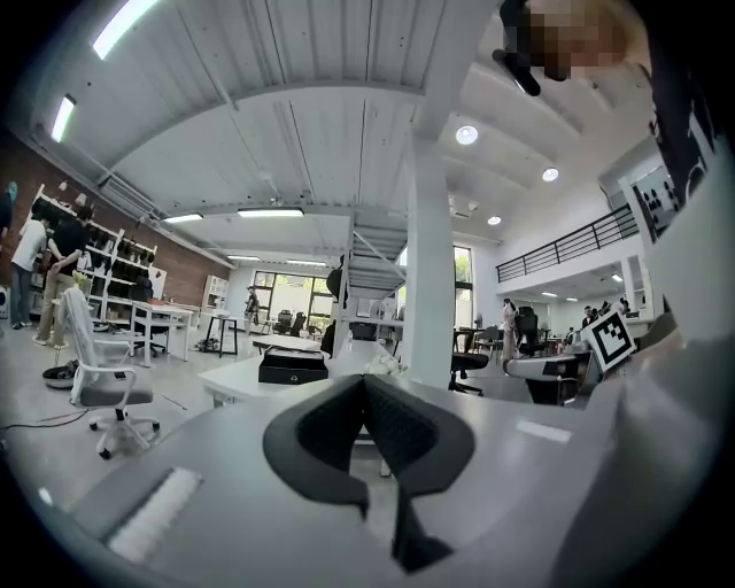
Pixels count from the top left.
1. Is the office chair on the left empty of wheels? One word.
No
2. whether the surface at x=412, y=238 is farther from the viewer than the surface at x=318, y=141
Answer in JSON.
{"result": false}
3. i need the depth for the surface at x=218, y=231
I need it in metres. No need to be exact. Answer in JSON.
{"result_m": 3.8}
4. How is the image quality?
Fisheye-distorted with dark corners, slightly soft
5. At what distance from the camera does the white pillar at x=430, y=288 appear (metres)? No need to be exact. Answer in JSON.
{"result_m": 1.0}
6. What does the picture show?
A fisheye view from a gripper over a pale surface in a large, bright workshop-like office with desks, chairs, shelves and several people.
